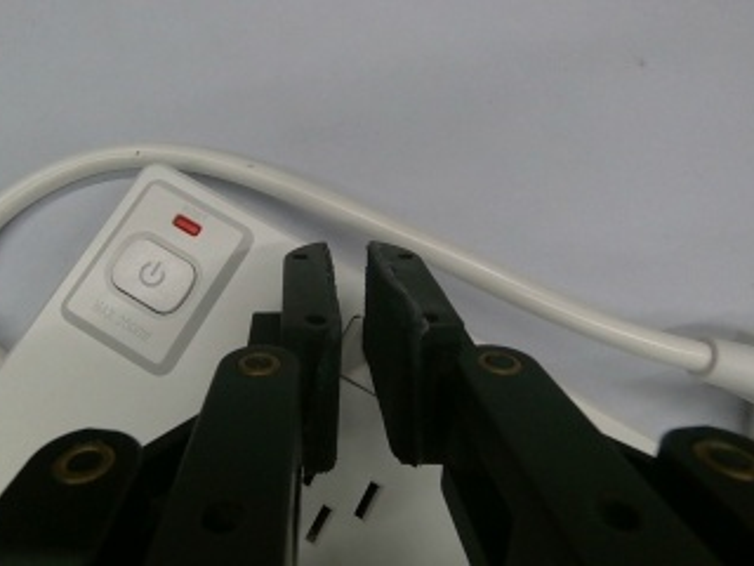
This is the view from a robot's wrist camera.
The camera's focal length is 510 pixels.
What is the distance between the camera and the power button seen at x=151, y=274? 113 millimetres
To grasp the power button seen at x=151, y=274, what opening width is needed? 13 millimetres
